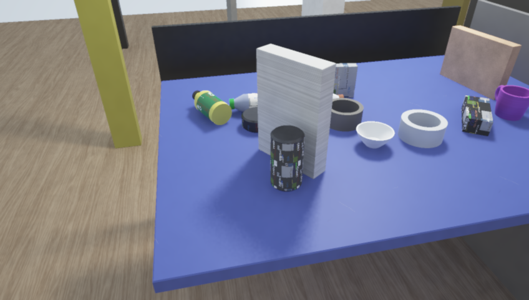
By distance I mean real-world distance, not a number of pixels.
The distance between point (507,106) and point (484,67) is 180 mm.
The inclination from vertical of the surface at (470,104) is 90 degrees.
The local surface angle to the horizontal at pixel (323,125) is 90 degrees.
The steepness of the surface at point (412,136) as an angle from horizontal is 90 degrees.
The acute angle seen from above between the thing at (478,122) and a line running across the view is 67 degrees.
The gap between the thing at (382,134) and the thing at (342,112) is 30 mm.
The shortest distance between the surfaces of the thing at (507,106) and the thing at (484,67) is 22 mm.
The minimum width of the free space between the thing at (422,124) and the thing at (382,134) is 34 mm.
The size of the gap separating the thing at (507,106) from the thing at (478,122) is 19 mm.
